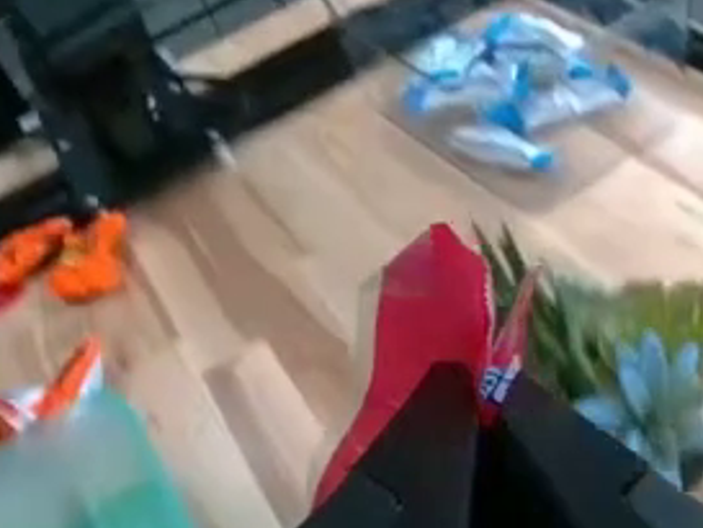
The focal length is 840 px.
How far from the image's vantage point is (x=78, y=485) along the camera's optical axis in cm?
46.1

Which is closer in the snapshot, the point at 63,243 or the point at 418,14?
the point at 63,243

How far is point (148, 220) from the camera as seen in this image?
0.656 m

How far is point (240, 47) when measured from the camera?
31.97 inches

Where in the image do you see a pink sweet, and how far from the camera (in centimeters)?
[431, 348], 10.9 centimeters

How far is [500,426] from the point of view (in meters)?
0.087

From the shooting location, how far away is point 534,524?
0.075m

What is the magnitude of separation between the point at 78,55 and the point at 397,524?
0.586 meters

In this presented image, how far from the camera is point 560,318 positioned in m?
0.343

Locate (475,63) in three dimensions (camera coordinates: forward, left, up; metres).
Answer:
(0.638, -0.096, 0.155)

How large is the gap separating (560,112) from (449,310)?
1.659ft

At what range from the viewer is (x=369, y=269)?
544 mm

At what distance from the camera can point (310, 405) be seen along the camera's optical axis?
47.8cm

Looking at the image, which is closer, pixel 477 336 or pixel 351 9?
pixel 477 336

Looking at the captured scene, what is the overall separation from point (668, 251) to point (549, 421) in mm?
427

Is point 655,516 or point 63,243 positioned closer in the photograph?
point 655,516

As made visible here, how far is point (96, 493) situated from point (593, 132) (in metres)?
0.390

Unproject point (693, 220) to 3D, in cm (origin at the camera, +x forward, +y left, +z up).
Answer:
(48.8, -20.6, 2.6)
